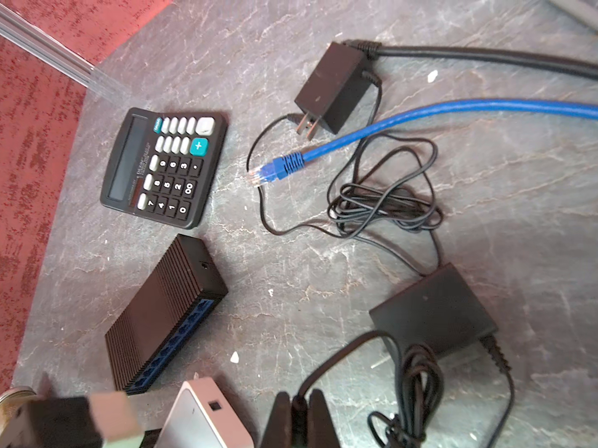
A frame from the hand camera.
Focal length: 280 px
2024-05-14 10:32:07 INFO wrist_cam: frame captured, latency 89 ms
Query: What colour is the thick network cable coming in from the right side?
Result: The network cable is blue.
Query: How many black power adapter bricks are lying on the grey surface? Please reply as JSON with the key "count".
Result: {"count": 2}
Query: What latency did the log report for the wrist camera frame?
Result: 89 ms
Query: Say how far the switch at (157, 314) is from the black adapter at (433, 310). I need it in metres.
Result: 0.227 meters
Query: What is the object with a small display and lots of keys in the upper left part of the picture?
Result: It is a calculator.
